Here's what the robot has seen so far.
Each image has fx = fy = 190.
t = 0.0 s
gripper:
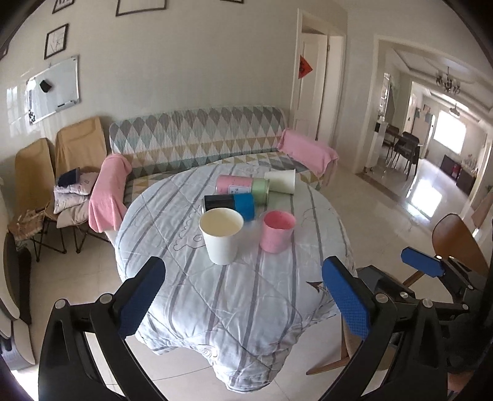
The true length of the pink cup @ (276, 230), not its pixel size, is 84mm.
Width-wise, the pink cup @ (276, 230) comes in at 55mm.
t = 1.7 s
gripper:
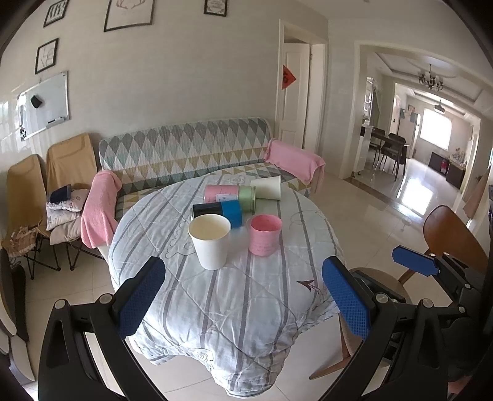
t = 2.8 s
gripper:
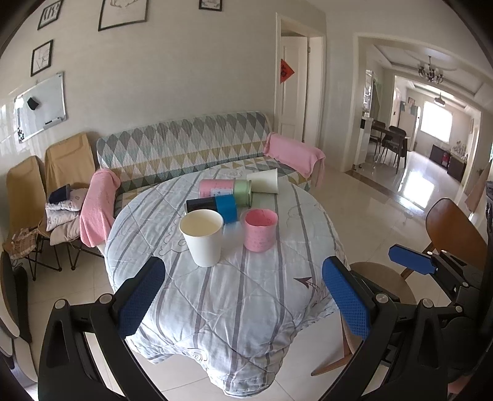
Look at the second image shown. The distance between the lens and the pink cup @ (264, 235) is 340mm.
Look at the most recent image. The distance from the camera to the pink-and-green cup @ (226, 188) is 461mm.
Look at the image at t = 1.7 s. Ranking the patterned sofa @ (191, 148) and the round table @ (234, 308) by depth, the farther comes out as the patterned sofa.
